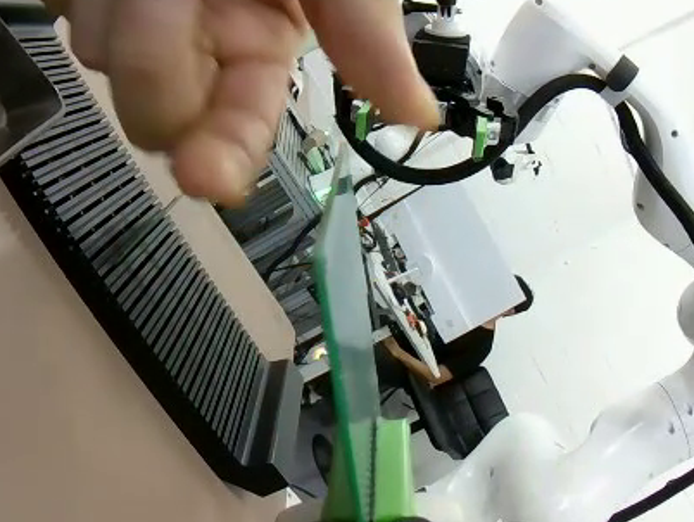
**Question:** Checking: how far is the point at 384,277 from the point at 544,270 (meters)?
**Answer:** 1.96 m or so.

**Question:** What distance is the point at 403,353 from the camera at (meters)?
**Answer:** I'd estimate 3.02 m.

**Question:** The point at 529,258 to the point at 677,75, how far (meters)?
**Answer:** About 1.85 m, straight-line.

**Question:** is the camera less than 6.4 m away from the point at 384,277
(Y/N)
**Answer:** Y

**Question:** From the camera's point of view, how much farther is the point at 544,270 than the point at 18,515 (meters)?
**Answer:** 4.18 m, approximately.

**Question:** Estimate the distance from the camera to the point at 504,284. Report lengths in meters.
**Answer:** I'd estimate 2.72 m.

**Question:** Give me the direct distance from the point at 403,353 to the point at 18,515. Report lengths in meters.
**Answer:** The distance is about 2.73 m.

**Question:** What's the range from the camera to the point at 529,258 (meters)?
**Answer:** Roughly 4.49 m from the viewpoint.

